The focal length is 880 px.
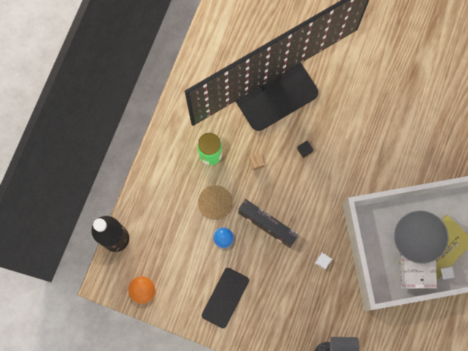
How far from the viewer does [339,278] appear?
242.4 cm

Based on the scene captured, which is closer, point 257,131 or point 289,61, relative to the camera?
point 289,61

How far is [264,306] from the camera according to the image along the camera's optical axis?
7.910ft

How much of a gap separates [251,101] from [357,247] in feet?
1.689

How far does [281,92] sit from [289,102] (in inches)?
1.48

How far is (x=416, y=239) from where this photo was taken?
2.354 m

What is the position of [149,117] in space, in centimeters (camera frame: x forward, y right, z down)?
(341.3, -32.7, -22.5)

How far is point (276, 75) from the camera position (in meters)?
2.371

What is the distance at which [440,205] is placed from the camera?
2458 mm

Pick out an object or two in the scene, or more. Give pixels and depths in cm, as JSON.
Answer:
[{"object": "box", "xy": [268, 223], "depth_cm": 237.1}, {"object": "monitor", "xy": [270, 67], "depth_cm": 226.0}]

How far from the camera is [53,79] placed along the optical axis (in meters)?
2.419

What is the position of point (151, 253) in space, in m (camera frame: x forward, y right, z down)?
(2.438, -0.227, 0.215)

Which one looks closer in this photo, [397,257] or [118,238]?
[118,238]

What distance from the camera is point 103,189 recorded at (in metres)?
3.362

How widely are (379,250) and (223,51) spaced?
718 mm

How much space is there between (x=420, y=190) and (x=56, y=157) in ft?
3.659

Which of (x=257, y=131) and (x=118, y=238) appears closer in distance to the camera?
(x=118, y=238)

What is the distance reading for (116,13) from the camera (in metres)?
2.782
